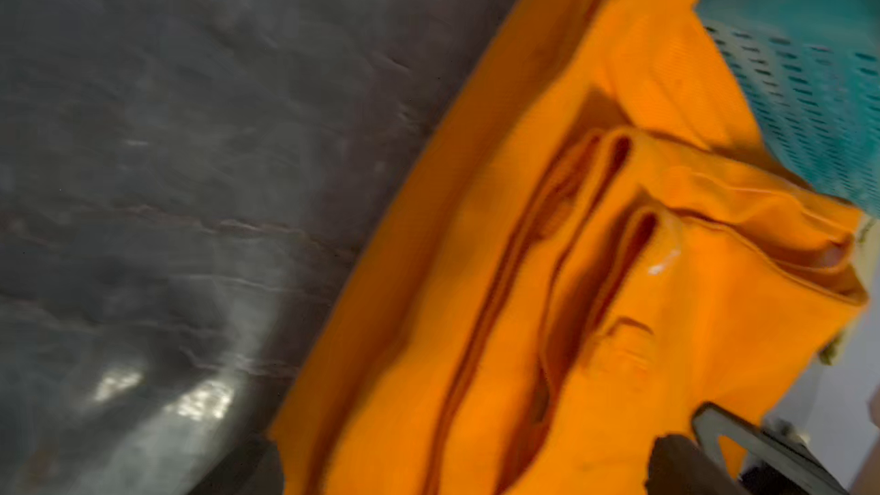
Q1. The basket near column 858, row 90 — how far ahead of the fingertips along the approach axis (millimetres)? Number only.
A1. 104

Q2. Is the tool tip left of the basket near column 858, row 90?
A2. yes

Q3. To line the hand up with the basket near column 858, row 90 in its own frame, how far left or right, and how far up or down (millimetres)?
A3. right: 149 / up: 46

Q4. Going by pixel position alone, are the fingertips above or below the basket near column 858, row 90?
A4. below

